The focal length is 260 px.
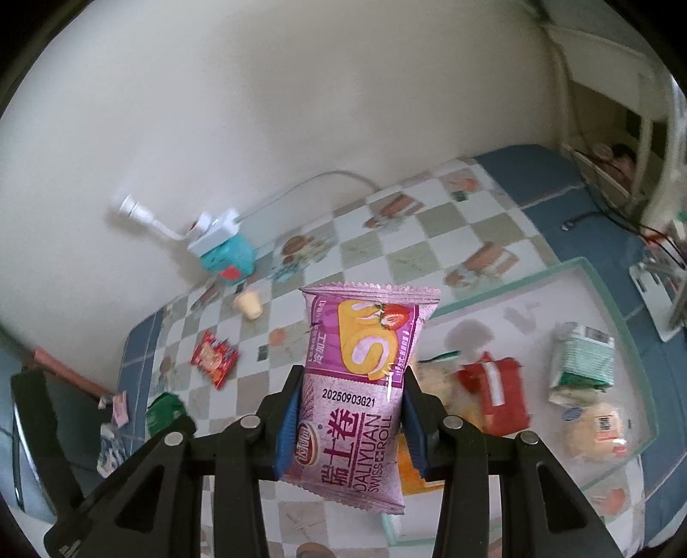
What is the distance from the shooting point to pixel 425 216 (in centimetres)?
38.5

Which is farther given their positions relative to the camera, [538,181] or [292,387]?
[538,181]

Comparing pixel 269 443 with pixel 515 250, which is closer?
pixel 269 443

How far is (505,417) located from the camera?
18.7 cm

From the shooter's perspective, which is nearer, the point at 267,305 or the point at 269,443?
the point at 269,443

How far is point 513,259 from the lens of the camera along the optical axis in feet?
0.939

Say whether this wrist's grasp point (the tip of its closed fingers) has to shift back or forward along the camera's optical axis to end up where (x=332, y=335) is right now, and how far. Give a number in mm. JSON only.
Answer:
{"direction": "back", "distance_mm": 28}

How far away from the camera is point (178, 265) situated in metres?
0.525

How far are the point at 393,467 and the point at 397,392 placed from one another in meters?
0.032

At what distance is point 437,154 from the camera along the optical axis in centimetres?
41.5

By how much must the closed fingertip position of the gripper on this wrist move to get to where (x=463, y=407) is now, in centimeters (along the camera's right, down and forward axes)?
(10.9, 6.4, 9.2)

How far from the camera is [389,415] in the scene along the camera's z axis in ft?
0.299

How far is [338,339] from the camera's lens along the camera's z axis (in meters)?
0.100

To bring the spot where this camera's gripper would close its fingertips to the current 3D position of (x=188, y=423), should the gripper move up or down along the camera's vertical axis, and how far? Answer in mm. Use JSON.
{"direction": "down", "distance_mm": 59}

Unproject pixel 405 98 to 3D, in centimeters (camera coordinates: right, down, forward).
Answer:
(9.4, -33.2, 32.8)

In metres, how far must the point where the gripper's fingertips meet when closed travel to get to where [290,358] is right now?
0.239

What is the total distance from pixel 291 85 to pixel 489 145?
378 millimetres

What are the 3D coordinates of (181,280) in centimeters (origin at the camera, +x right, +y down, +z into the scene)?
(-41.2, -5.6, 55.8)

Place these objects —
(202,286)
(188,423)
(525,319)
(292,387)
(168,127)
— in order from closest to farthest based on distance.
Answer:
(292,387) < (188,423) < (525,319) < (168,127) < (202,286)

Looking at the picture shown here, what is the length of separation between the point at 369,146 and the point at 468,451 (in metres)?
0.457

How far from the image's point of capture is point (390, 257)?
370 mm

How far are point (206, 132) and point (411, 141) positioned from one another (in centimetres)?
35.0

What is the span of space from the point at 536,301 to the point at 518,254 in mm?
72

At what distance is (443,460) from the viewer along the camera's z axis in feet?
0.208

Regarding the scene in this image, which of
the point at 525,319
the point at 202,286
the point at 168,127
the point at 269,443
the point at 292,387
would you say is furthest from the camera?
the point at 202,286

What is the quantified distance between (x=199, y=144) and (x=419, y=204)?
0.385m

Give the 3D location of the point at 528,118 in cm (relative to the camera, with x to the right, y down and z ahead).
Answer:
(36.0, -36.8, 33.7)
